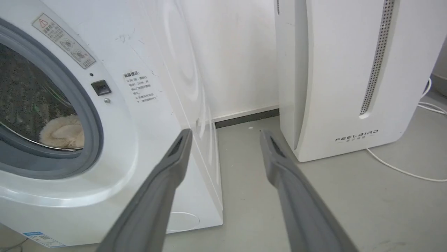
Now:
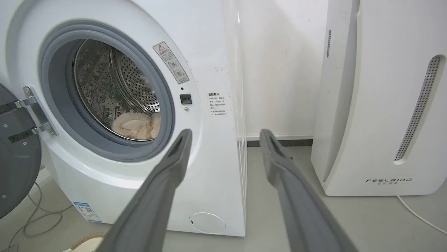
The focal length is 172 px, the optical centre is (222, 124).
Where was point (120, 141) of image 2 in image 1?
[54, 154]
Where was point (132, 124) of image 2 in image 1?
[65, 130]
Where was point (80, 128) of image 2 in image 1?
out of view
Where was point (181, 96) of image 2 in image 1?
[94, 84]
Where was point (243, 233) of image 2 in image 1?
[220, 222]
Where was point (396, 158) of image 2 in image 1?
[361, 112]
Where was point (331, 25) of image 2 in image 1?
out of view
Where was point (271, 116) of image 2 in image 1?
[234, 91]
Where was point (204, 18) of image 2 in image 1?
out of view
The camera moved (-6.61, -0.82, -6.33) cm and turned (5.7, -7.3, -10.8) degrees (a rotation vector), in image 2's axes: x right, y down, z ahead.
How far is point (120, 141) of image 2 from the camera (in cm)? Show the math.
In image 1: (54, 154)
Lens distortion: too large to triangulate
Depth by eye ≈ 52.9 cm
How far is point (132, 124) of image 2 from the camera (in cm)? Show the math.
In image 1: (65, 130)
Lens distortion: too large to triangulate
Depth by eye ≈ 55.5 cm
